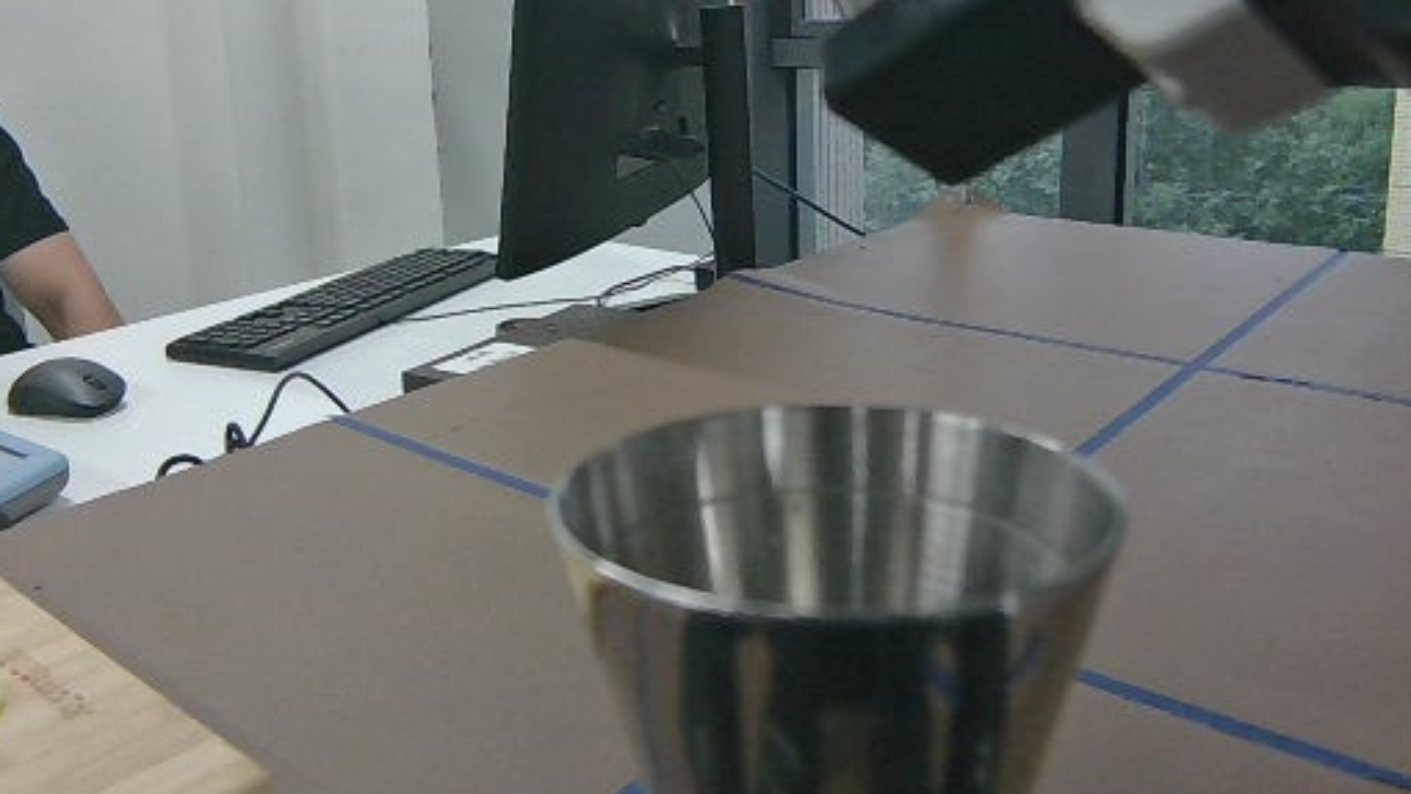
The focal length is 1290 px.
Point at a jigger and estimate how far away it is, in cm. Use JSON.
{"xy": [776, 524], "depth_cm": 27.7}
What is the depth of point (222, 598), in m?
0.578
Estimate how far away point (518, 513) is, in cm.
66.0
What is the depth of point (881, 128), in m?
0.120
